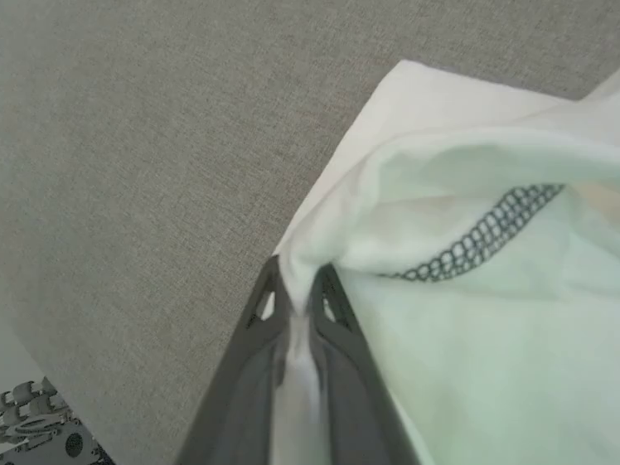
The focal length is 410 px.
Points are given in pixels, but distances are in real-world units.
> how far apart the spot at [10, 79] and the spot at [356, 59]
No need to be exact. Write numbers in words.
Twenty-six centimetres
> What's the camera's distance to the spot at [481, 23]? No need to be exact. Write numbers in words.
Sixteen centimetres
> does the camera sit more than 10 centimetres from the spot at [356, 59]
Yes
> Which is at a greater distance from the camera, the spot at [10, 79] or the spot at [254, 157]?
The spot at [10, 79]
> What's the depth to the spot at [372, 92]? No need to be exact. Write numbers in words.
Seventeen centimetres
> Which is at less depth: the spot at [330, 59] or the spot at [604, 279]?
The spot at [604, 279]
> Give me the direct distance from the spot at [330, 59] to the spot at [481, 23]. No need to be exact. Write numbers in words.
Six centimetres
